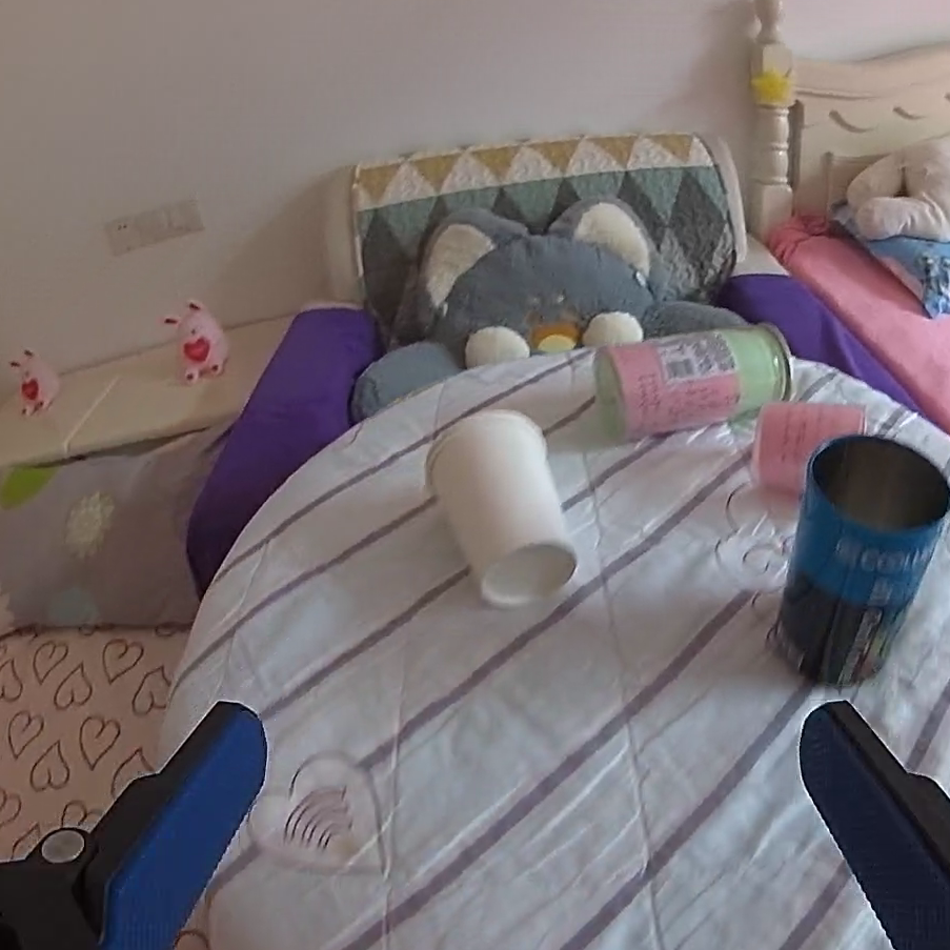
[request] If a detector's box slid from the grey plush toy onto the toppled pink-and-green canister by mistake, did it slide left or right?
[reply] right
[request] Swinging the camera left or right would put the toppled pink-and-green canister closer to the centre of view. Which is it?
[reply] right
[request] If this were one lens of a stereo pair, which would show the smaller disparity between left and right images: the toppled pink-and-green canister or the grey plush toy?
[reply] the grey plush toy
